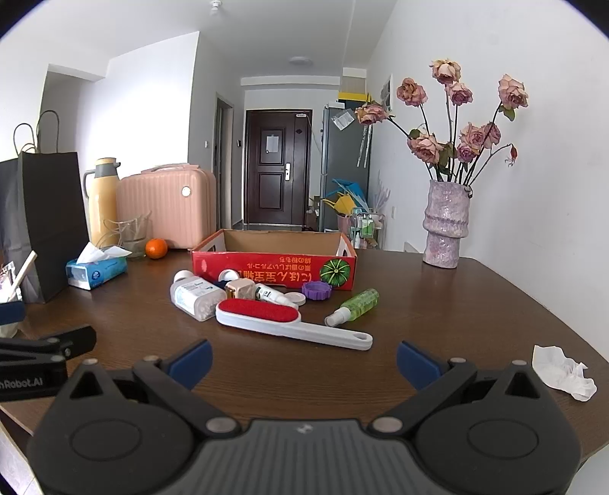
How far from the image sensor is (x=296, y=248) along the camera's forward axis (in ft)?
2.536

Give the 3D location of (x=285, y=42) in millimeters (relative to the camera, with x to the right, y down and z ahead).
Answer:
(-255, -2951, 2682)

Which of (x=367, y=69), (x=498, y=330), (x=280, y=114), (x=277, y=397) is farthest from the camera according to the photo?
(x=280, y=114)

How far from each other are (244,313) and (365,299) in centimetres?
20.3

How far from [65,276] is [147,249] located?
0.253m

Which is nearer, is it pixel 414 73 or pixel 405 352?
pixel 405 352

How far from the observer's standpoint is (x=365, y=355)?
369mm

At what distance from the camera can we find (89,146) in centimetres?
261.0

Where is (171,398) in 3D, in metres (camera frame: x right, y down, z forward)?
(-0.035, 0.032, 0.064)

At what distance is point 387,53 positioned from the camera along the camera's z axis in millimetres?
1977

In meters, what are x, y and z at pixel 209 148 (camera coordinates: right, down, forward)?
(-1.268, -1.666, 3.301)

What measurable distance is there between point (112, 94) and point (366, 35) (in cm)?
310.5

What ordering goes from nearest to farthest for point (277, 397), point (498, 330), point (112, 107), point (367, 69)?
point (277, 397) → point (498, 330) → point (112, 107) → point (367, 69)

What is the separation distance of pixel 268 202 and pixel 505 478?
17.325 feet

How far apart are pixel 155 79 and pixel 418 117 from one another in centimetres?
292.4

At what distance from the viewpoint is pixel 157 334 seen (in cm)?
38.4

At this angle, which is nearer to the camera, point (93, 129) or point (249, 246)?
point (249, 246)

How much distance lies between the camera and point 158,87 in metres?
2.394

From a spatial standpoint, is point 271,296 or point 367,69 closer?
point 271,296

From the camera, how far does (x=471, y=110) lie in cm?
83.4

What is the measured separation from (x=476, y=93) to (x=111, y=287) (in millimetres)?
1333

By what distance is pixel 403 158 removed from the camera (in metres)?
1.842

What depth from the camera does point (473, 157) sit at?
0.568 meters
